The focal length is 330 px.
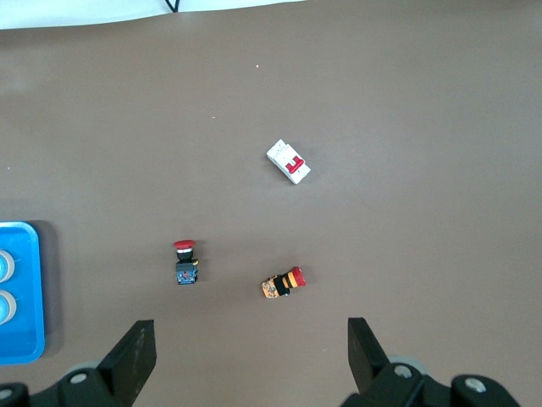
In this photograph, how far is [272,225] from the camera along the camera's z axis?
2.054ft

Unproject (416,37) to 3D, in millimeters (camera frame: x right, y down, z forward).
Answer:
(273, -318, 619)

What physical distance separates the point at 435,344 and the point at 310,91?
1.788 feet

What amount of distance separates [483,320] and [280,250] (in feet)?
1.371

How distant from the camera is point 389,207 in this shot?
62.5 cm

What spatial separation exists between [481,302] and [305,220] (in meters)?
0.377

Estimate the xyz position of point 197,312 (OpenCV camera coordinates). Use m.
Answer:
(-0.145, 0.207, 0.628)

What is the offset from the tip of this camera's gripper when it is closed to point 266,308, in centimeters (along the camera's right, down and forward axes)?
(-0.2, 13.8, 46.5)

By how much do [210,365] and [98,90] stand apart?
0.571 metres

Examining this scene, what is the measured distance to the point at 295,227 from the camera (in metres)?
0.626

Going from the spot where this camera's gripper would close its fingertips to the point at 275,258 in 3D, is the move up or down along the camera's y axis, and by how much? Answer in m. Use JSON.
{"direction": "down", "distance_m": 0.042}

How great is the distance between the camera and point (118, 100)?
62.2cm

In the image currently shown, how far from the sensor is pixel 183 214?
2.051ft

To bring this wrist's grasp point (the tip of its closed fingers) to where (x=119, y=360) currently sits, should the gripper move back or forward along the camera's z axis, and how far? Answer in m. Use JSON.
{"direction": "back", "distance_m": 0.049}

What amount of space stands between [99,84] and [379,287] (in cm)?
66.3

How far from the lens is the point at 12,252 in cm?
62.3

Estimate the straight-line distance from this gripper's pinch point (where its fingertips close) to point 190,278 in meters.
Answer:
0.463

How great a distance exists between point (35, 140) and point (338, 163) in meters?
0.582

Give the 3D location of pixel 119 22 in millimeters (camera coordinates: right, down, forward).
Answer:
(-292, -348, 620)

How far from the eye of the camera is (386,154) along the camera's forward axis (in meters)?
0.624

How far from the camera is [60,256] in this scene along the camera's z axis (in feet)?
2.055

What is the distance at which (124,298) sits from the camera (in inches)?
24.71
